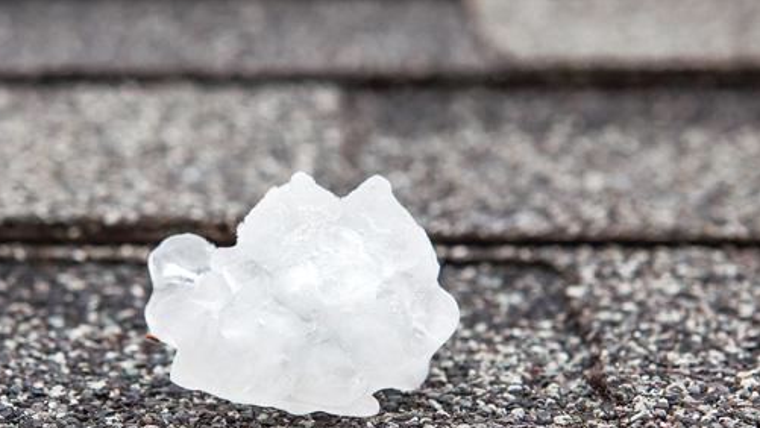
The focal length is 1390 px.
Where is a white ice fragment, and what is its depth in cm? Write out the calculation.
Location: (304, 304)
Edge pixels: (144, 319), (446, 293)
Size in the image = √((446 − 144)² + (319 − 293)²) = 303 px
True size ≈ 4.8 cm
Depth = focal length × true size / size in the image = 1390 × 4.8 / 303 = 22.0 cm
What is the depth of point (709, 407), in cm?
21.5
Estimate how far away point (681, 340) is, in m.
0.234
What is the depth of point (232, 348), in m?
0.216
